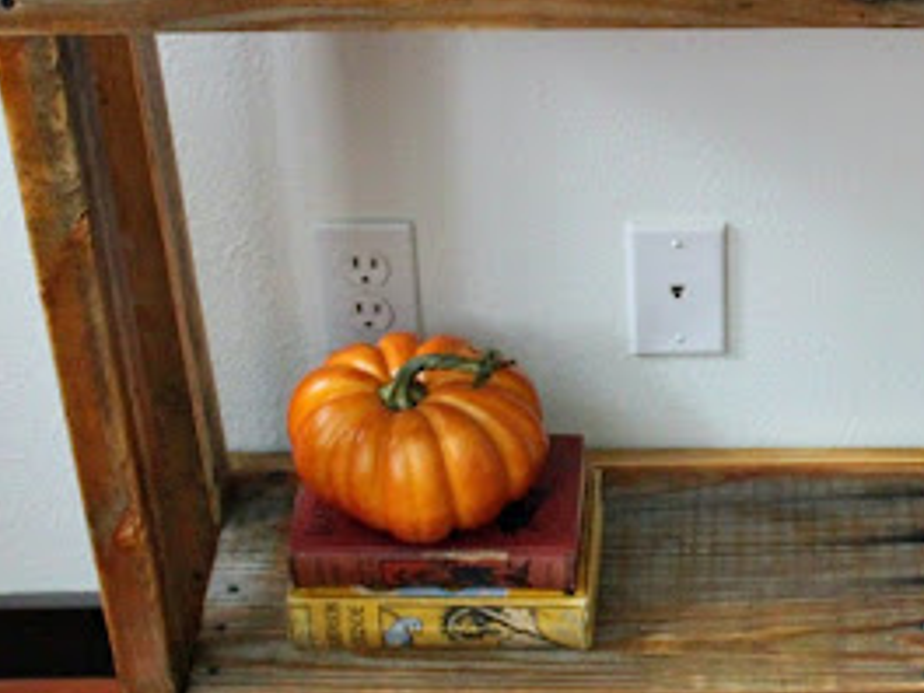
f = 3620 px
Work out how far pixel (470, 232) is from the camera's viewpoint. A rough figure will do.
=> 255 centimeters from the camera.
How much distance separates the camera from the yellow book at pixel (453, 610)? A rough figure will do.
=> Looks like 247 centimeters.
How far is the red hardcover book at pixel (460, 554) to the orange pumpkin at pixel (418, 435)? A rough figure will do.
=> Close to 9 centimeters.
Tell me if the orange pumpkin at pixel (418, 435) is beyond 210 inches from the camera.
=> Nope.
